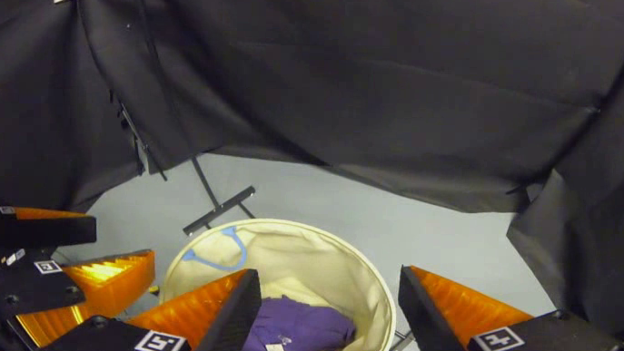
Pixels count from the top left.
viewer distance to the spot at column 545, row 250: 76.1 cm
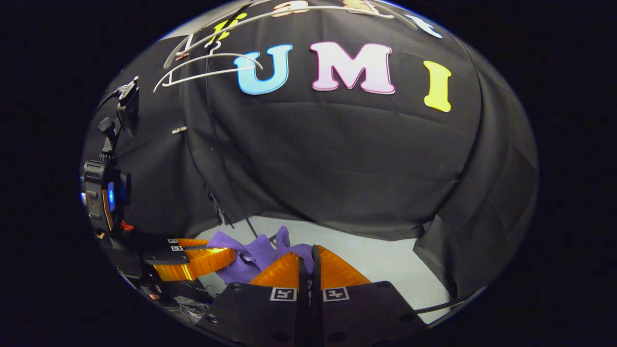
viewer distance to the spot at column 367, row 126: 58.5 cm
